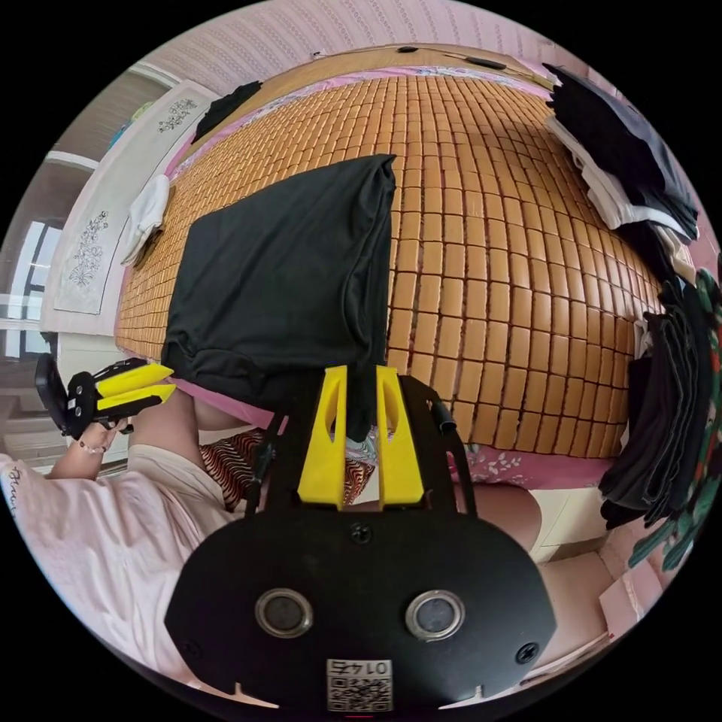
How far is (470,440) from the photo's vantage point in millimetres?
165

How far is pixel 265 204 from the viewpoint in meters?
0.221

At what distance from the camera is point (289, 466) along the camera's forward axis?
6.5 centimetres

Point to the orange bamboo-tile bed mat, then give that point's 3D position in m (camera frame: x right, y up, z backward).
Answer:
[496,248], at (0.127, 0.113, -0.156)

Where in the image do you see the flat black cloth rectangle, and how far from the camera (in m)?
(278,263), 0.213 m

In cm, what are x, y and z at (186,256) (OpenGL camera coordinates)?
(-33.2, 21.0, -28.0)

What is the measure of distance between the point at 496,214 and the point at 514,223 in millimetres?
21

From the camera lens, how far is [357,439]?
0.189m

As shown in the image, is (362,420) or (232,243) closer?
(362,420)

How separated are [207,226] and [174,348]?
0.233 m

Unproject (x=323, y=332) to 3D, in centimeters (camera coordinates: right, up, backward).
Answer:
(-3.7, 3.4, -19.4)

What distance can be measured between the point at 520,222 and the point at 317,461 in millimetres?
262

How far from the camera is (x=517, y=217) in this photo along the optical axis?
0.146 m

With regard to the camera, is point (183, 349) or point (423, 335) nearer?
point (423, 335)

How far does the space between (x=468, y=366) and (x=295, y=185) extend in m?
0.296

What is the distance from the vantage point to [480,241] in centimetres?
16.0

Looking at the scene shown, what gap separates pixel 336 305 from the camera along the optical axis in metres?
0.187

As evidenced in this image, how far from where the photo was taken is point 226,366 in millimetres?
239

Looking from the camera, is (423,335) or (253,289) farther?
(253,289)
